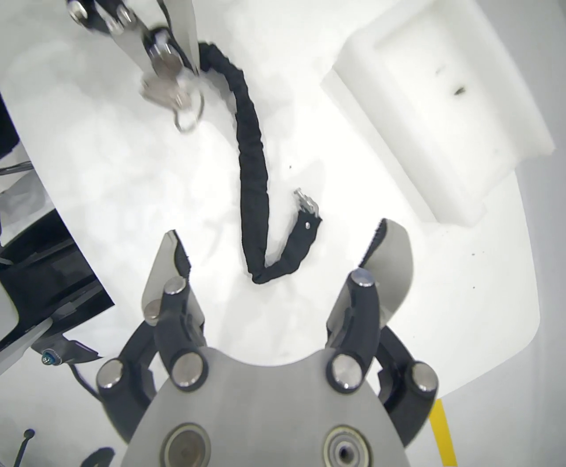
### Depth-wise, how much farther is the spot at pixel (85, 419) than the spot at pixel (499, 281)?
approximately 751 millimetres

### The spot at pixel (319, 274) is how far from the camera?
approximately 294 millimetres

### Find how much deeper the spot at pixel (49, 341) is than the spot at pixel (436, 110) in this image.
approximately 333 millimetres

